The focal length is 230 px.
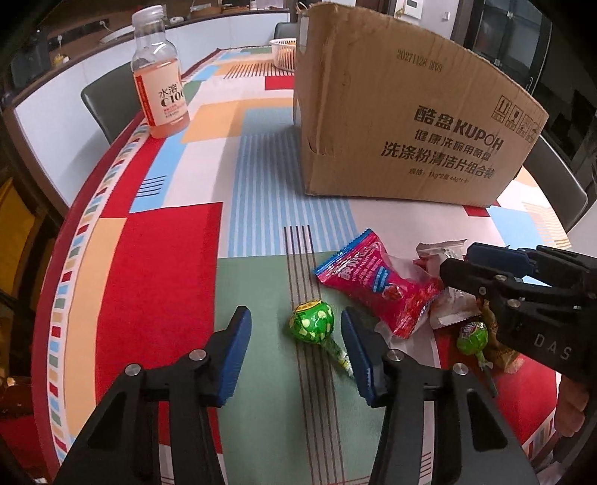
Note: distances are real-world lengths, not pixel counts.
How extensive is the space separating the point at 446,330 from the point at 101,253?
290 millimetres

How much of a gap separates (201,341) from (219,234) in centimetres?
8.1

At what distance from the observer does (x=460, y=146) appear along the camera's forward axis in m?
0.134

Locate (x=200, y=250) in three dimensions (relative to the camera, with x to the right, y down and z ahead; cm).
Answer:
(-7.1, -0.2, 16.0)

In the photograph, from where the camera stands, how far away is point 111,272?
0.470ft

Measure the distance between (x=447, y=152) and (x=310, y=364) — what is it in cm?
18.6

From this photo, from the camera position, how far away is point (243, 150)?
0.741ft

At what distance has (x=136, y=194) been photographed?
0.188m

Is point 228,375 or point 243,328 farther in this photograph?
point 243,328

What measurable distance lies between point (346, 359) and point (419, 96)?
0.553ft

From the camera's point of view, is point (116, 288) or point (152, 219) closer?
point (116, 288)

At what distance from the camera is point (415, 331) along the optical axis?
0.435 ft

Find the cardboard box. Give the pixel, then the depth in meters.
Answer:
(403, 111), 0.116 meters

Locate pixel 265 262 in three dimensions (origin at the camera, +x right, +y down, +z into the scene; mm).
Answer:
(-21, 6, 159)

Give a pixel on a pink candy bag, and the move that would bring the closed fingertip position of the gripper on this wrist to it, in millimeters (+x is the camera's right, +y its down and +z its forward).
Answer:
(380, 287), offset (48, -16, -8)

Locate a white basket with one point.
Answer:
(285, 52)

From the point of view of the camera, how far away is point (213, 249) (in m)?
0.161

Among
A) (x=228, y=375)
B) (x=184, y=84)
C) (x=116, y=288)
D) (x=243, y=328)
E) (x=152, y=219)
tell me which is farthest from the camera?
(x=184, y=84)

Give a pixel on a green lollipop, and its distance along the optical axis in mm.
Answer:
(312, 320), 116 mm

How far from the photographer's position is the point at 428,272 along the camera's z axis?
147 mm

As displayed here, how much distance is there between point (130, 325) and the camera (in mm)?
125
